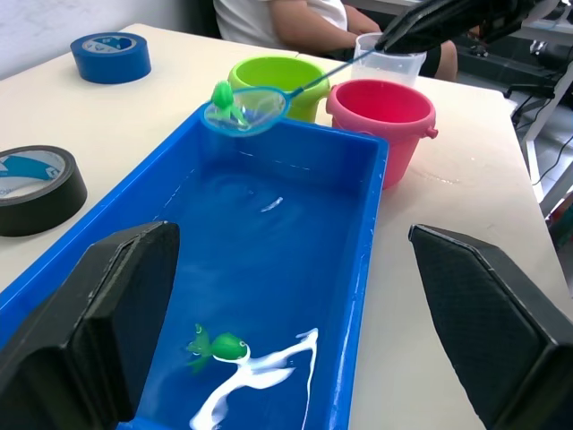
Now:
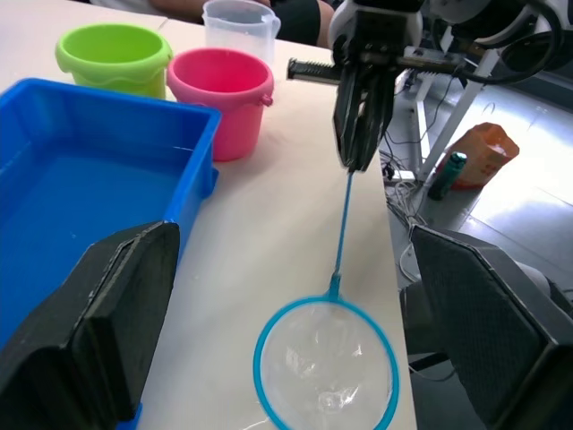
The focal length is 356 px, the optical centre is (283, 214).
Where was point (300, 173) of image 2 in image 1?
[451, 209]
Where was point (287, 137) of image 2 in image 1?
[431, 171]
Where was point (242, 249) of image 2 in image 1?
[406, 283]
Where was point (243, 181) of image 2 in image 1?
[393, 212]
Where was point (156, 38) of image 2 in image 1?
[314, 68]
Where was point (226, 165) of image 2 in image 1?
hidden
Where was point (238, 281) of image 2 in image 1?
[409, 317]
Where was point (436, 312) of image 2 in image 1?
on the gripper
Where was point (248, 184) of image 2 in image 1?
[399, 216]
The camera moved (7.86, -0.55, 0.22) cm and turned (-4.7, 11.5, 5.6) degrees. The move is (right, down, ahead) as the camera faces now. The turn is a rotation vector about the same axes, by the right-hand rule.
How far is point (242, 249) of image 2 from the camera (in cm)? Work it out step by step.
Match in image 1: (406, 283)
Lens distortion: small
Without the rotation = (406, 283) rotated by (4.7, -11.5, -5.6) degrees = (334, 242)
Shift in x = 334 - 242 = 92 px
Pixels from centre = 334 - 283 = 51 px
Depth = (focal length * move right - pixels from centre * move ahead) / shift = (356 * 7.86 - 51 * 0.22) / 92 = (2798.16 - 11.22) / 92 = 2786.94 / 92 = 30.3 cm
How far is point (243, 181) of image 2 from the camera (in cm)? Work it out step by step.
Match in image 1: (393, 212)
Lens distortion: small
Without the rotation = (393, 212) rotated by (4.7, -11.5, -5.6) degrees = (317, 176)
Shift in x = 317 - 243 = 74 px
Pixels from centre = 317 - 283 = 34 px
Depth = (focal length * move right - pixels from centre * move ahead) / shift = (356 * 7.86 - 34 * 0.22) / 74 = (2798.16 - 7.48) / 74 = 2790.68 / 74 = 37.7 cm
